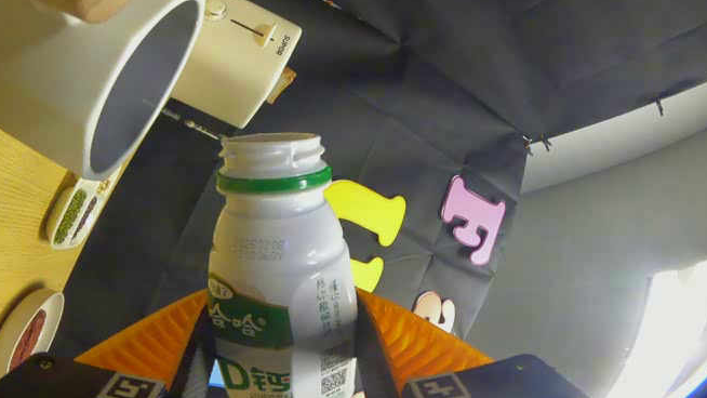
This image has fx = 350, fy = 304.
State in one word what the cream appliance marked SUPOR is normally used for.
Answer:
Toasting
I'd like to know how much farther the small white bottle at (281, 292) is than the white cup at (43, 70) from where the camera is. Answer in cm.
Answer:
4.7 centimetres
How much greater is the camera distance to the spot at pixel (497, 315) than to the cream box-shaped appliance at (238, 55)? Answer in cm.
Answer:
126.3 centimetres
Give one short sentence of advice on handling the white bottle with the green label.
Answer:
Keep it upright and grip it gently, because its top is open and any contents could spill.
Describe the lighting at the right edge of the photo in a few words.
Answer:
Very bright and overexposed
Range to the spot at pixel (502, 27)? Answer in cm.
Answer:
81.0 centimetres
